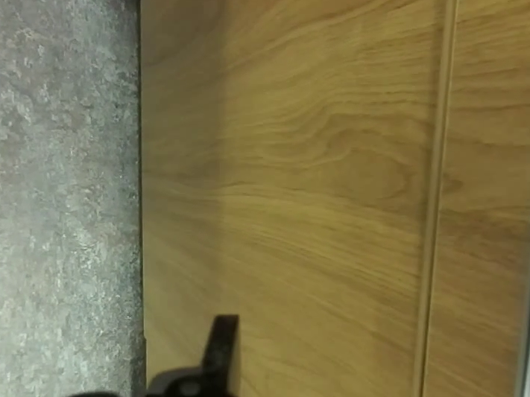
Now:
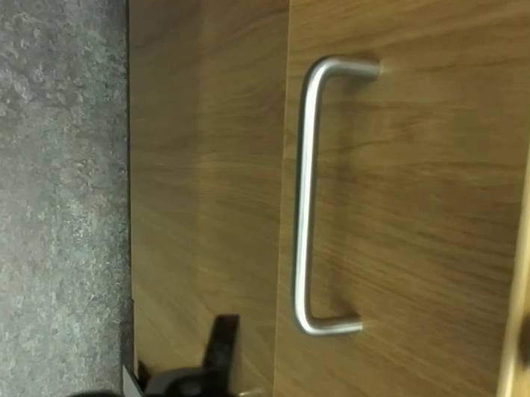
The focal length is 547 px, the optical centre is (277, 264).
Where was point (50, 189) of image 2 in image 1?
[55, 218]
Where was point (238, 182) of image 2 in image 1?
[271, 221]
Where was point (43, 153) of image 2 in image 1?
[48, 178]
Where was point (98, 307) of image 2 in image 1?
[107, 343]
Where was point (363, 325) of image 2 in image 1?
out of view
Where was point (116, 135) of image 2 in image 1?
[127, 158]
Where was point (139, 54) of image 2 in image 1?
[152, 71]
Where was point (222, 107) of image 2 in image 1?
[251, 132]
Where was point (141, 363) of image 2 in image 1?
out of view
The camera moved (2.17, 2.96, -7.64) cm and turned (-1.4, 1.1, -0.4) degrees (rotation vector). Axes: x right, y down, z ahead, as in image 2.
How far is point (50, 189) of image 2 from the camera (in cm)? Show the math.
Same point in image 1: (55, 218)
Lens distortion: small
Without the rotation = (55, 218) rotated by (1.4, -1.1, 0.4) degrees = (42, 202)
Disparity in y = 202 - 189 = 13 px
Pixels from centre = 202 - 264 = -62 px
Depth = (focal length * move down - pixels from centre * move ahead) / disparity = (547 * 2.96 - (-62) * (-7.64)) / 13 = (1619.12 - 473.68) / 13 = 1145.44 / 13 = 88.1 cm
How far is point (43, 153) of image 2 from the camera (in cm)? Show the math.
Same point in image 1: (48, 178)
Lens distortion: small
Without the rotation = (48, 178) rotated by (1.4, -1.1, 0.4) degrees = (35, 162)
Disparity in y = 162 - 153 = 9 px, too small to triangulate
Estimated depth ≈ 87.0 cm
